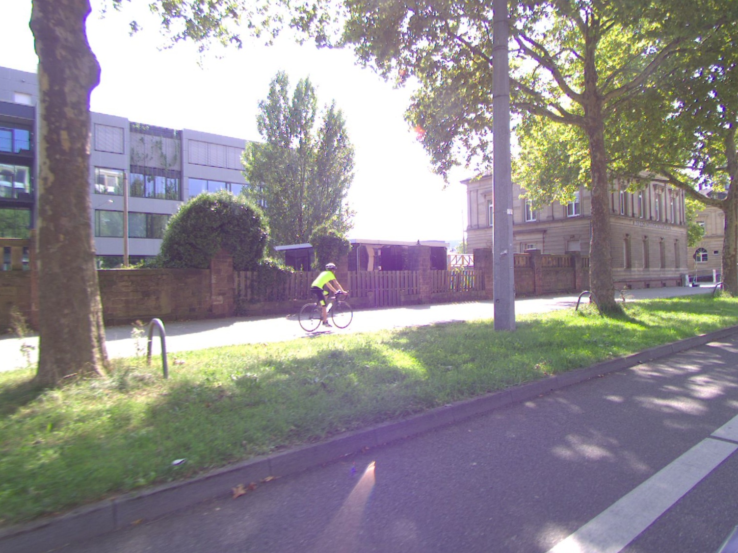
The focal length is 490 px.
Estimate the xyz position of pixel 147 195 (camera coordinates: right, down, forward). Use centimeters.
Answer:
(-2124, -751, 4696)

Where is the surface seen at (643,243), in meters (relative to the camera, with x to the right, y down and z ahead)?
(21.22, -2.46, 37.29)

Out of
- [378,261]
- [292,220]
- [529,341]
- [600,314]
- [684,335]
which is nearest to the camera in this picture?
[529,341]

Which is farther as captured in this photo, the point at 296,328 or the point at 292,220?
the point at 292,220

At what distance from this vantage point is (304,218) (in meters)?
30.6

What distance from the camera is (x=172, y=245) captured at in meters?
15.4

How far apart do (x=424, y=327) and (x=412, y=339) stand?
9.73 ft

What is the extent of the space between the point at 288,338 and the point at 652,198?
3844cm

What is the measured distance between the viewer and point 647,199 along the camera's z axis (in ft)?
126

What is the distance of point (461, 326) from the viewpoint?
12.2m

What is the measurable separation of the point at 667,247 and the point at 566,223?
1035 centimetres

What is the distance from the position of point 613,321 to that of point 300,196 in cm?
2473

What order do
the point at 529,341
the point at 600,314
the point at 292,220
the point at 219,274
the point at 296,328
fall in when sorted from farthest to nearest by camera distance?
the point at 292,220
the point at 219,274
the point at 600,314
the point at 296,328
the point at 529,341

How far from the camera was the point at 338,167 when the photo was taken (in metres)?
30.3

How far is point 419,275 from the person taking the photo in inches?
845

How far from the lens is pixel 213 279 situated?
51.0ft

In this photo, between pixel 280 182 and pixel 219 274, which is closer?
pixel 219 274

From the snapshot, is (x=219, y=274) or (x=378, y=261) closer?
(x=219, y=274)

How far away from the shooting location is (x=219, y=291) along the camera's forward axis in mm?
15672

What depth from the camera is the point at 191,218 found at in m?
15.0

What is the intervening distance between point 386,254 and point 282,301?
21.1ft

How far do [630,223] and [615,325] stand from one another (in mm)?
28816

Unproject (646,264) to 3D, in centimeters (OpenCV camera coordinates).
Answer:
(2212, -92, 3847)
